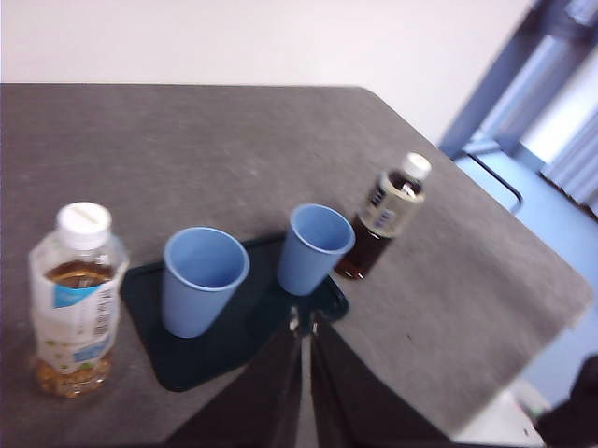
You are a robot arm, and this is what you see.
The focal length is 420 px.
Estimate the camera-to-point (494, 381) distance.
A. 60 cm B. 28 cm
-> A
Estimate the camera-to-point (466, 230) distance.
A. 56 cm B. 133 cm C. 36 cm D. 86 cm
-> D
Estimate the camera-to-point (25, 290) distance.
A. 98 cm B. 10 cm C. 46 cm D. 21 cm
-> C
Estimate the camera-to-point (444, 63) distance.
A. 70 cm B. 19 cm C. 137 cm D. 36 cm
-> C
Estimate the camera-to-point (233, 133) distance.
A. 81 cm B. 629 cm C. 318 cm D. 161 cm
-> A
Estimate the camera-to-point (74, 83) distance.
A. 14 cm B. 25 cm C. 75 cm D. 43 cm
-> C
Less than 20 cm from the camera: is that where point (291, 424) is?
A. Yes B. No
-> A
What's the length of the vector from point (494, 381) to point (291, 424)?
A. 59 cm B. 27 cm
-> A
